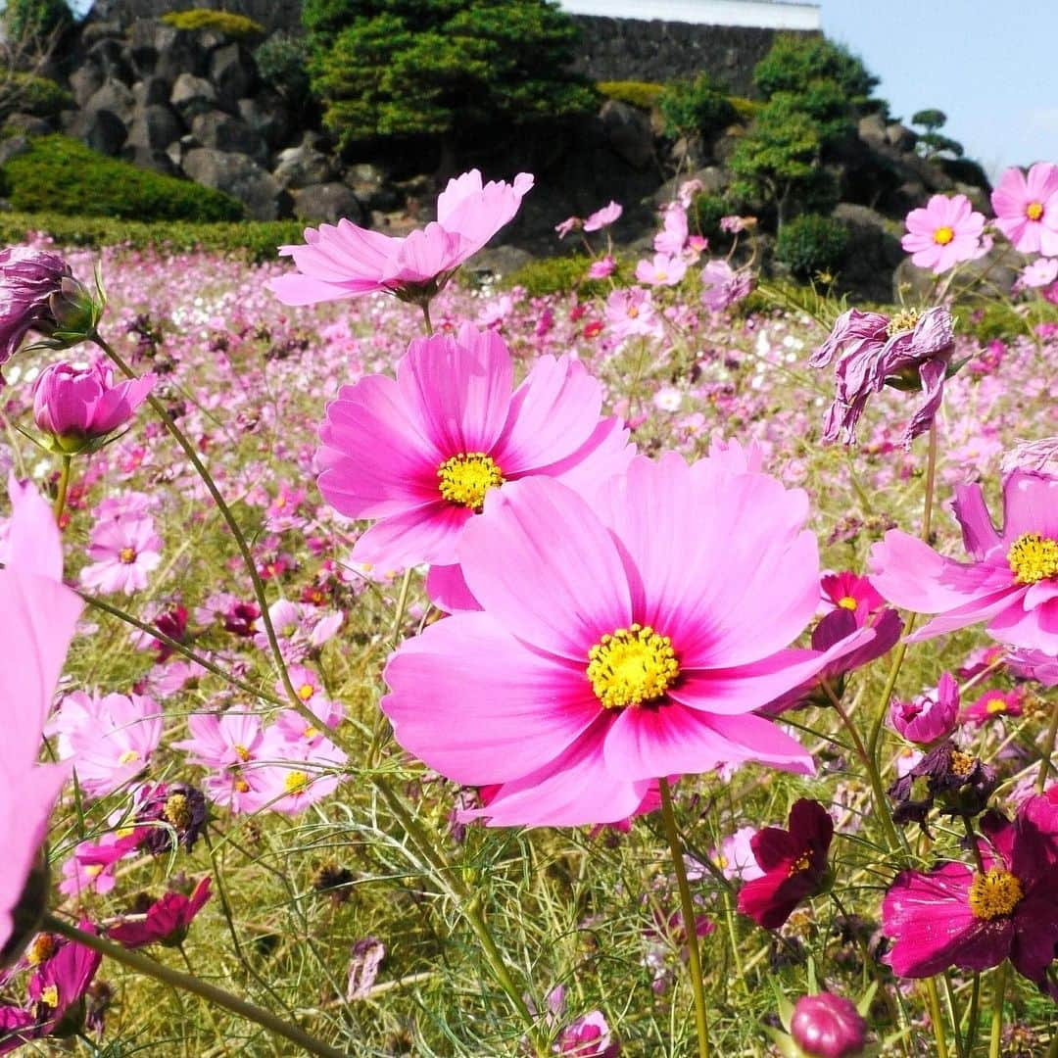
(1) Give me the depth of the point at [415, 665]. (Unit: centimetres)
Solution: 25.1 cm.
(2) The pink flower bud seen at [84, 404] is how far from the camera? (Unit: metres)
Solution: 0.362 m.
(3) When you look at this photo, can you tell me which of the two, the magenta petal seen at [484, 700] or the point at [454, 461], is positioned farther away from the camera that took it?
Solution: The point at [454, 461].
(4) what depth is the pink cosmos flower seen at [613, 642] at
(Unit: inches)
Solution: 10.7 in.
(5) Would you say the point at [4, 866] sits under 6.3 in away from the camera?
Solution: No.
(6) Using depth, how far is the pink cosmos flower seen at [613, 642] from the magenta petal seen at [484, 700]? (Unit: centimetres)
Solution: 3.0 cm.
